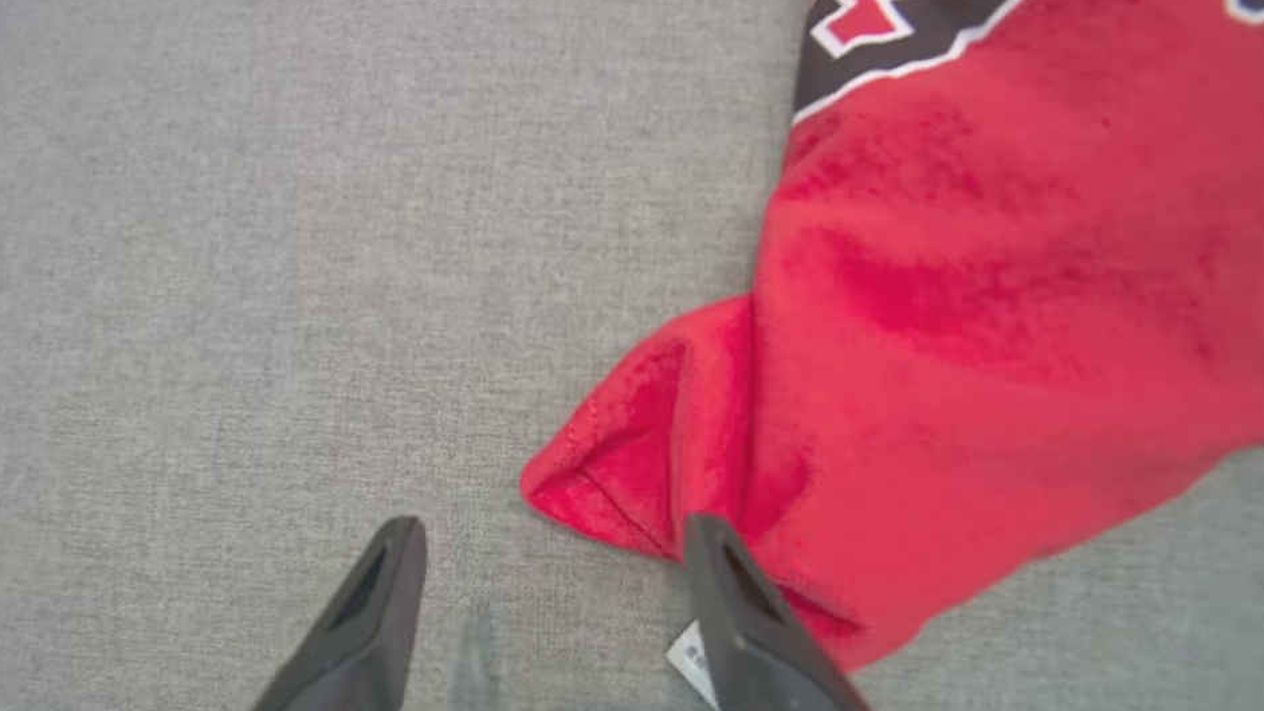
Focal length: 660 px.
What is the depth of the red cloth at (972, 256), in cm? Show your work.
True size ≈ 11.5 cm
Opposite edges: (864, 80), (1132, 515)
Apparent size = √((1132 − 864)² + (515 − 80)²) = 511 px
Depth = focal length × true size ÷ apparent size = 660 × 11.5 ÷ 511 = 14.9 cm
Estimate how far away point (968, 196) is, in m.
0.144
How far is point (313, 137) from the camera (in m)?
0.180
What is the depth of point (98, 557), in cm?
15.8
